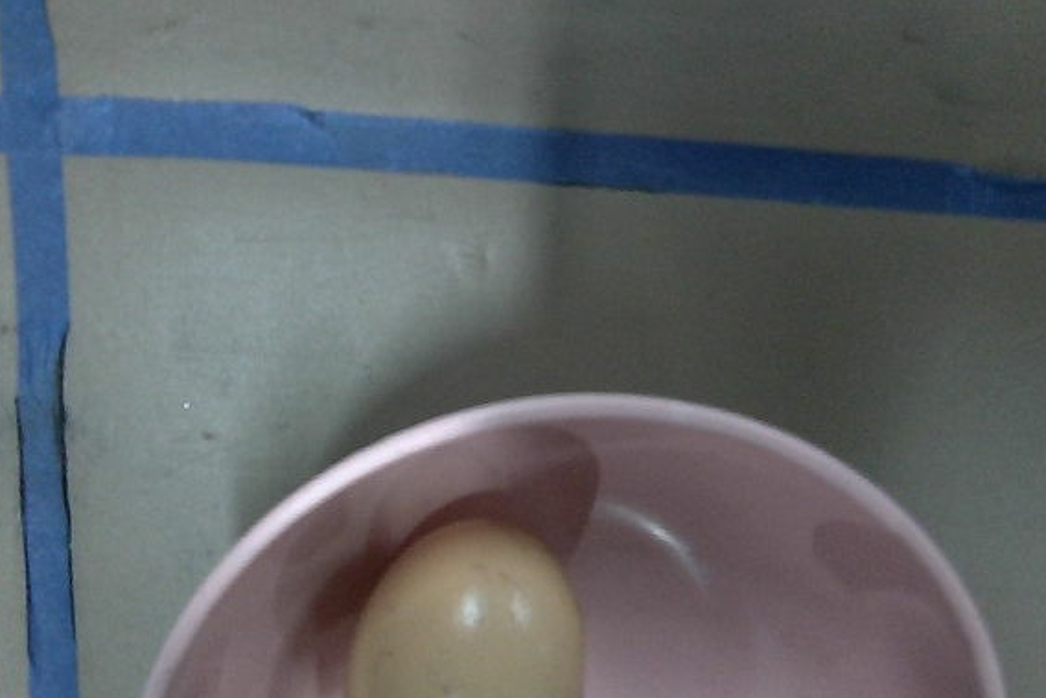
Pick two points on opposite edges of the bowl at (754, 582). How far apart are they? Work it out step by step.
True span ≈ 11.7 cm
Edges: (174, 630), (984, 630)
Apparent span = 984 - 174 = 810 px
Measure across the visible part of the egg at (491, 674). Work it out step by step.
True span ≈ 4.1 cm
Edges: (347, 674), (582, 674)
Apparent span = 582 - 347 = 235 px
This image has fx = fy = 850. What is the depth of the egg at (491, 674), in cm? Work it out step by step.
Depth = focal length · true span / apparent span = 850 · 4.1 / 235 = 14.8 cm
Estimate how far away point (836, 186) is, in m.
0.164
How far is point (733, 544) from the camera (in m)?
0.160
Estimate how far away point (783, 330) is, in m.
0.170
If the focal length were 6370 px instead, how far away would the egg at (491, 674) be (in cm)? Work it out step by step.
Depth = focal length · true span / apparent span = 6370 · 4.1 / 235 = 111.1 cm
